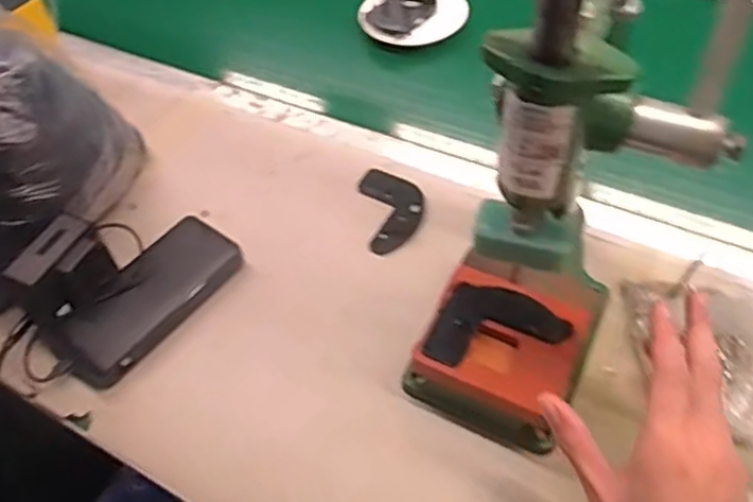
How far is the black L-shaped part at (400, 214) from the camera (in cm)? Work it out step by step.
Opposite edges: (380, 169), (380, 255)
Real size ≈ 8.1 cm
Apparent size = 255 - 169 = 86 px
Focal length ≈ 690 px
Depth = focal length * real size / apparent size = 690 * 8.1 / 86 = 65.0 cm
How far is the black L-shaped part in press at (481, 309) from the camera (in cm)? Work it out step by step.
Opposite edges: (423, 354), (569, 323)
Real size ≈ 11.1 cm
Apparent size = sqrt((569 - 423)^2 + (354 - 323)^2) = 149 px
Depth = focal length * real size / apparent size = 690 * 11.1 / 149 = 51.4 cm
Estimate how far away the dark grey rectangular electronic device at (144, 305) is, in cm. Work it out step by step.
Opposite edges: (71, 372), (223, 234)
Real size ≈ 17.7 cm
Apparent size = sqrt((223 - 71)^2 + (372 - 234)^2) = 205 px
Depth = focal length * real size / apparent size = 690 * 17.7 / 205 = 59.6 cm
